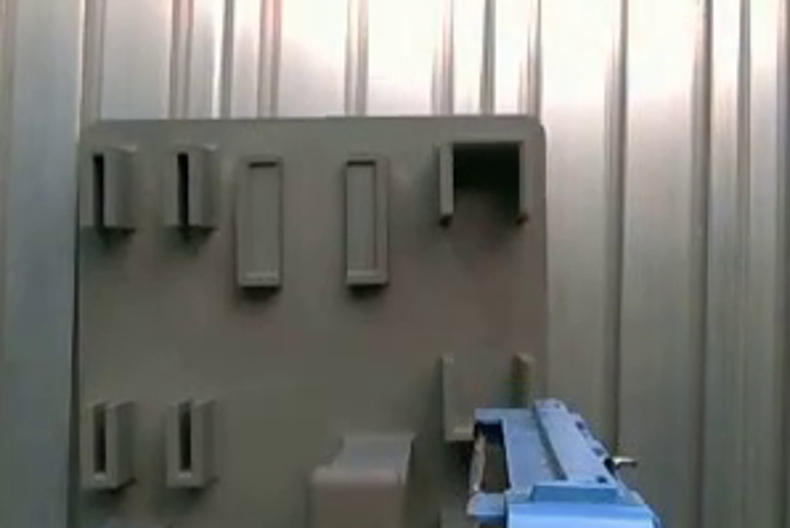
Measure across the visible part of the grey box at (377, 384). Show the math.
Actual span: about 20.3 cm
Edges: (80, 384), (542, 384)
Span in the image = 542 - 80 = 462 px
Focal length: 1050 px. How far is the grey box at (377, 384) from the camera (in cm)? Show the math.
Distance = focal length * actual span / span in the image = 1050 * 20.3 / 462 = 46.1 cm
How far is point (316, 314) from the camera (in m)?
0.465
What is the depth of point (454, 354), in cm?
46.6
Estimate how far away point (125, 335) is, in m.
0.462
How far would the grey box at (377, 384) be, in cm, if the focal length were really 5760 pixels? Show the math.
Distance = focal length * actual span / span in the image = 5760 * 20.3 / 462 = 253.1 cm
